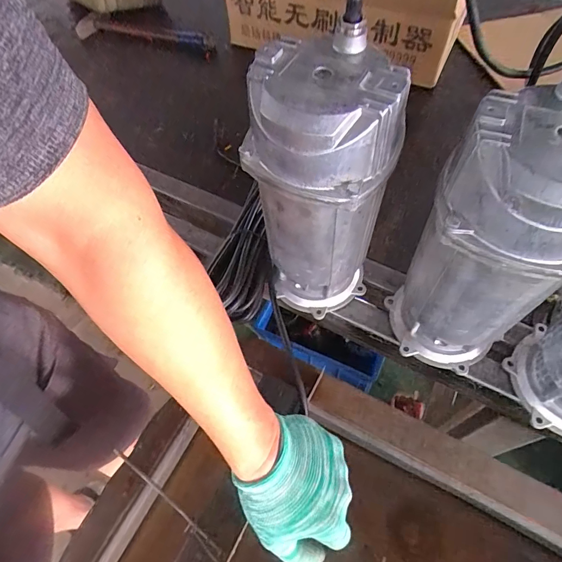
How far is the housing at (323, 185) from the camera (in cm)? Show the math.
Edge pixels: (343, 21), (312, 314)
Real span ≈ 31.3 cm
Apparent span = √((343 − 312)² + (314 − 21)²) = 295 px
Focal length ≈ 400 px
Distance = focal length × real span / apparent span = 400 × 31.3 / 295 = 42.4 cm
